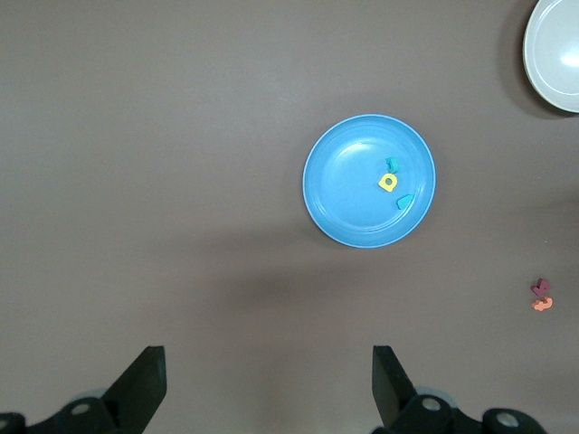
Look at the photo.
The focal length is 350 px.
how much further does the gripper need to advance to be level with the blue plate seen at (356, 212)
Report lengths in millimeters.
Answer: 382mm.
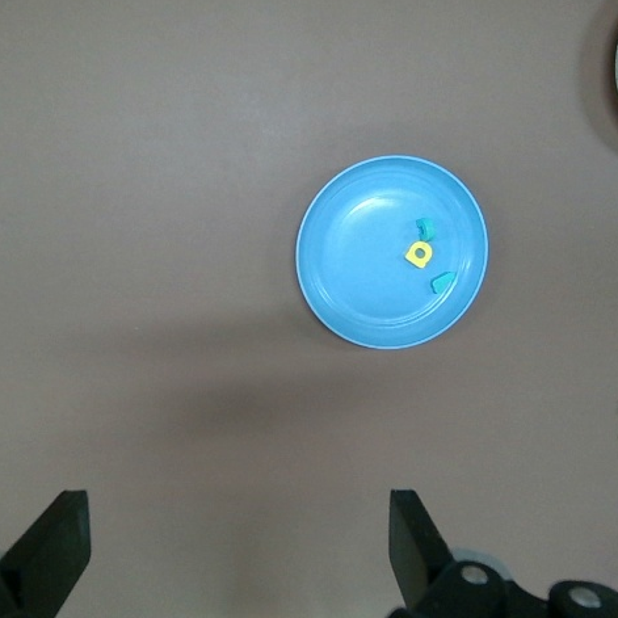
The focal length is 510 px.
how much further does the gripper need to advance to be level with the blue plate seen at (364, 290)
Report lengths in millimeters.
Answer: 382mm.
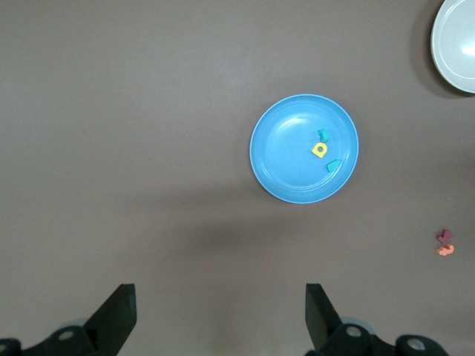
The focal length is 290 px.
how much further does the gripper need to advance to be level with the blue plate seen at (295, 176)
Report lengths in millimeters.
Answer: 383mm.
